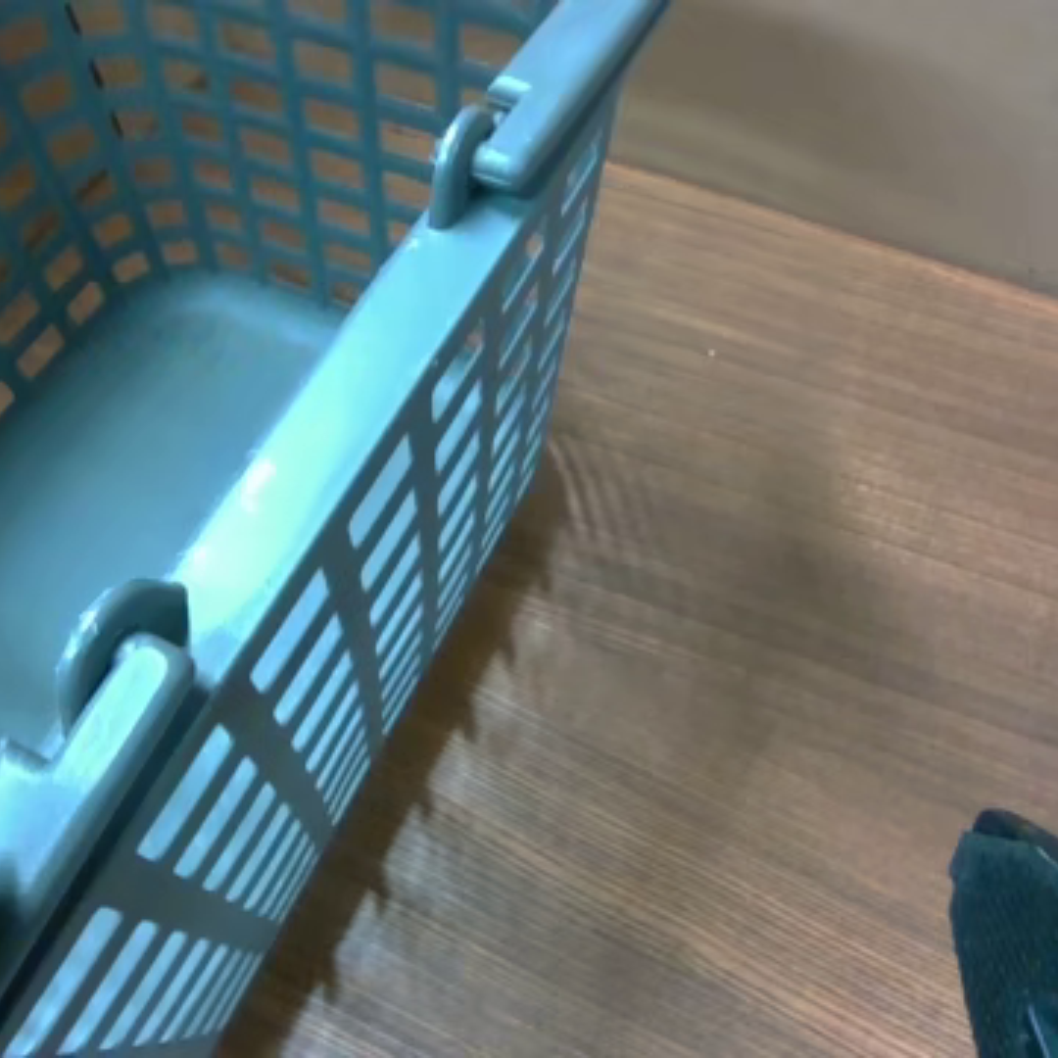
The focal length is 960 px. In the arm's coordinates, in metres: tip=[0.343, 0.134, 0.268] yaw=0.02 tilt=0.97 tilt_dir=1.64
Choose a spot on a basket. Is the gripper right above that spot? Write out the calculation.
Basket: at (48, 295)
Going straight down, the gripper lands at: (513, 1009)
Offset right in the picture ≈ -0.214 m
Offset up in the picture ≈ 0.296 m
Picture right, in the arm's axes = (cos(yaw), sin(yaw)) = (cos(0.02), sin(0.02)) = (1.000, 0.020)
Picture up, in the arm's axes = (-sin(yaw), cos(yaw)) = (-0.020, 1.000)
Move = offset right × picture right + offset up × picture up = -0.214 × (1.000, 0.020) + 0.296 × (-0.020, 1.000) = (-0.220, 0.292) m
Target = tip + move = (0.343, 0.134) + (-0.220, 0.292) = (0.123, 0.426) m
Distance to move = √((-0.220)² + 0.292²) = 0.366 m
Lined up (within 0.02 m)? 0.366 ≥ 0.02, so no
